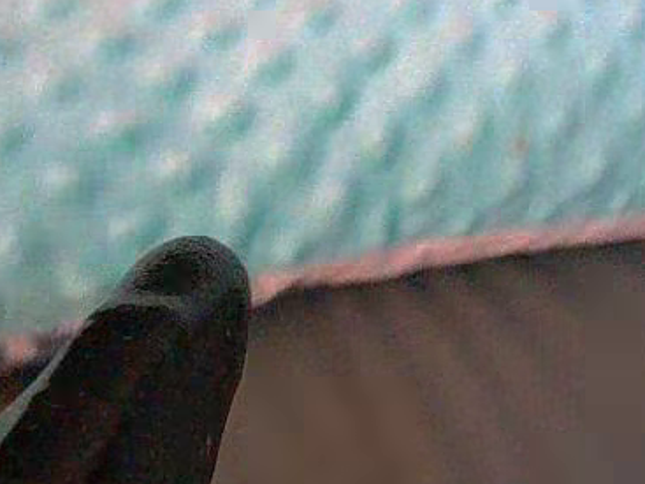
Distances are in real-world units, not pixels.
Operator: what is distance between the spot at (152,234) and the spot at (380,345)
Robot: 76 millimeters
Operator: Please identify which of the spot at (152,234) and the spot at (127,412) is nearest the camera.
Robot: The spot at (127,412)
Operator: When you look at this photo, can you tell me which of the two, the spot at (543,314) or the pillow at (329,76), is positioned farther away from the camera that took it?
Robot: The spot at (543,314)
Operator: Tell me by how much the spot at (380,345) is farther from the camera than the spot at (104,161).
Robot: 41 millimeters
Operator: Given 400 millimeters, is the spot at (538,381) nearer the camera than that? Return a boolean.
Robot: True
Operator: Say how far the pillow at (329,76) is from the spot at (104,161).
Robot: 59 millimeters
